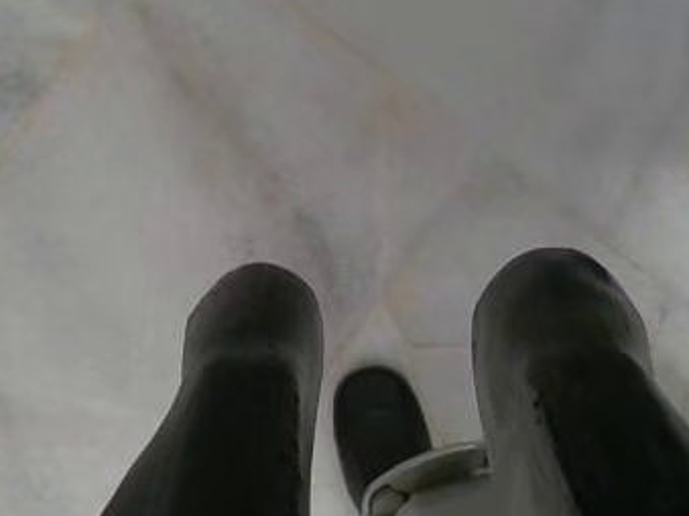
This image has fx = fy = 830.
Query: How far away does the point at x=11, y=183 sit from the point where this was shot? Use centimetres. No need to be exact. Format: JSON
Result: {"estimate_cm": 61}
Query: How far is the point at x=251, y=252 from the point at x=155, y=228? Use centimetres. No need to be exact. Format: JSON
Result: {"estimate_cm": 7}
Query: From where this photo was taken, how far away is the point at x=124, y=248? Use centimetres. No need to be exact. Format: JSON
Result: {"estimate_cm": 61}
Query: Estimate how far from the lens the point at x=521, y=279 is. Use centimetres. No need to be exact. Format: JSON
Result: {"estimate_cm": 10}
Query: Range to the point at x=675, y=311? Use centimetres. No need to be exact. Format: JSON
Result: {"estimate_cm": 62}
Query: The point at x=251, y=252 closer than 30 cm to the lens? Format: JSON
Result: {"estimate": false}
